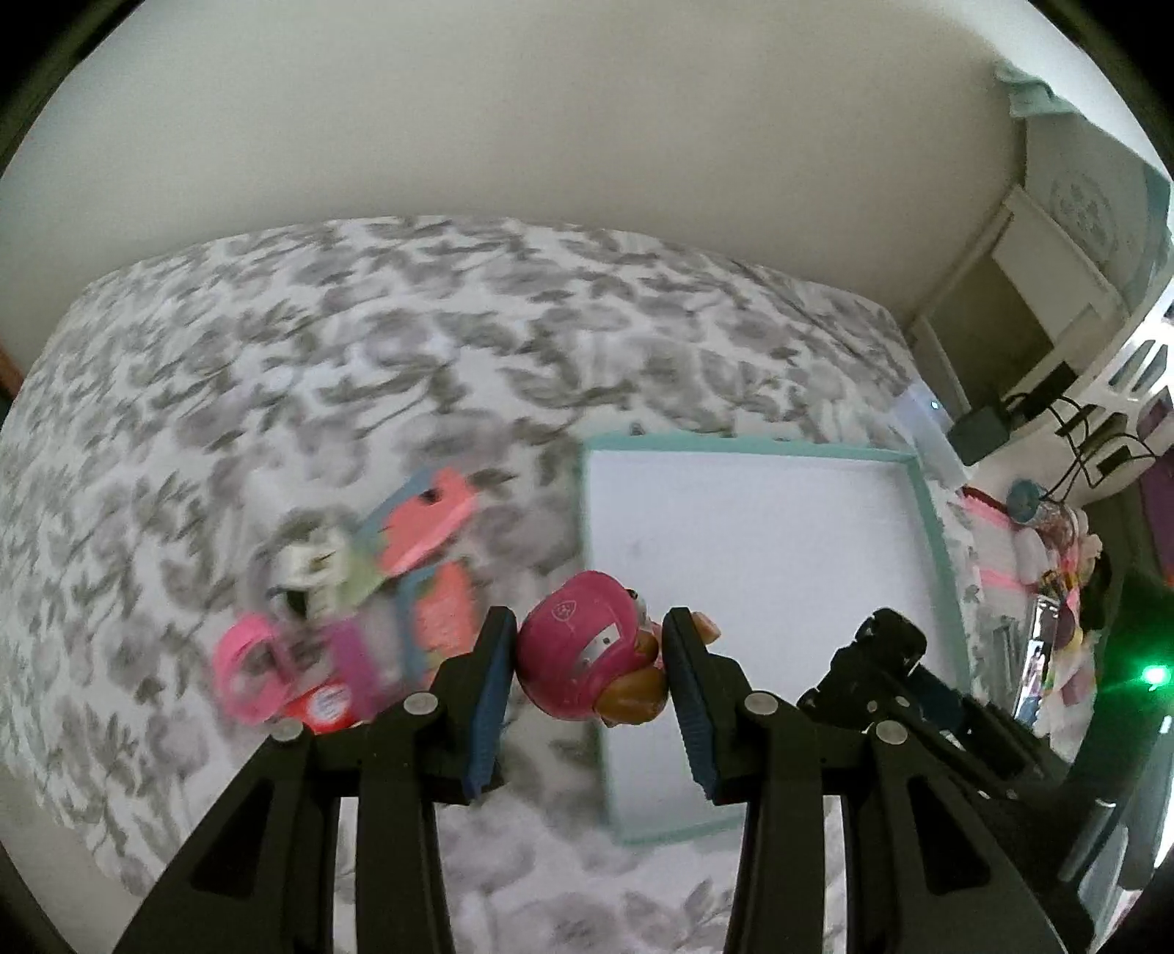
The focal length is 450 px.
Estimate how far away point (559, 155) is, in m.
0.367
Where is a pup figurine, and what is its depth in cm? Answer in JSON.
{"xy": [588, 643], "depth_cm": 10.2}
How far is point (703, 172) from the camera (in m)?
0.377
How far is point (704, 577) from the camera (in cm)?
27.1
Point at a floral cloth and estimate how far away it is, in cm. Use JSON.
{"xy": [226, 395], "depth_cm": 26.3}
